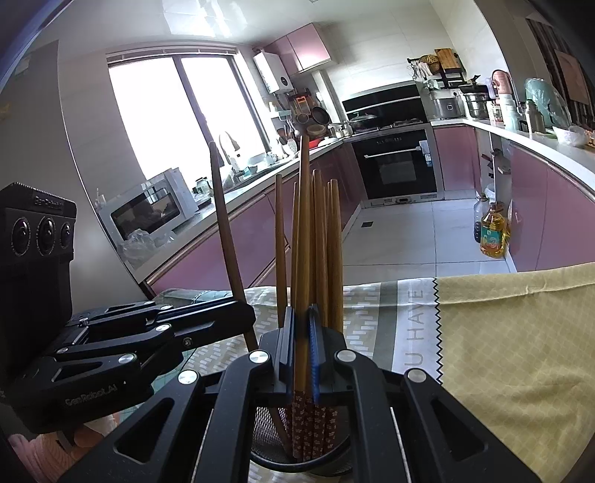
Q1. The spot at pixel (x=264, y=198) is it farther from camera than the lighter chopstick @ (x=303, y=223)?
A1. yes

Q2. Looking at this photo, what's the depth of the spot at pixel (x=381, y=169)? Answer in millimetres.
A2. 2040

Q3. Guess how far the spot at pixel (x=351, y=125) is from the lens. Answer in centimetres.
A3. 209.7

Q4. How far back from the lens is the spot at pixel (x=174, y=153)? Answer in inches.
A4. 52.5

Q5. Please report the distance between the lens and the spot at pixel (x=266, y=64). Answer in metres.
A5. 1.739

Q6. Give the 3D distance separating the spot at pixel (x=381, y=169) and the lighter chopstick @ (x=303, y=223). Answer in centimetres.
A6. 224.7

